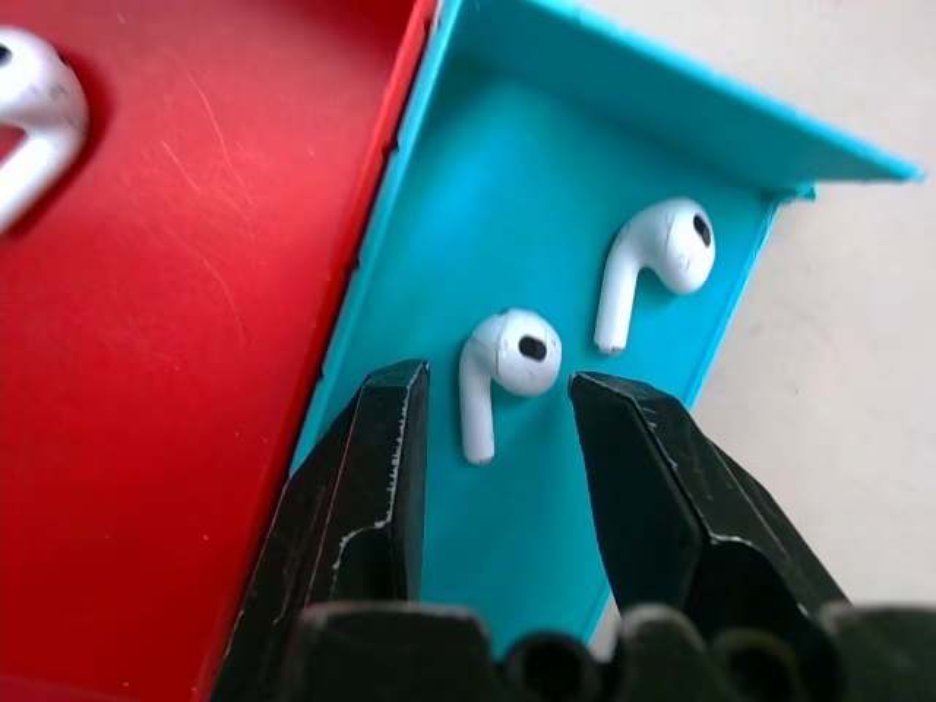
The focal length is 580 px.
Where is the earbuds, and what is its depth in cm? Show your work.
Position in the image: (495, 375)
Edges: (460, 420), (544, 321)
Size in the image = √((544 − 460)² + (420 − 321)²) = 130 px
Actual size ≈ 2.4 cm
Depth = focal length × actual size ÷ size in the image = 580 × 2.4 ÷ 130 = 10.7 cm
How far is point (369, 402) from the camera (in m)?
0.077
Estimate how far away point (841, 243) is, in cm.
11.8
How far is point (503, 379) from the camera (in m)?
0.099
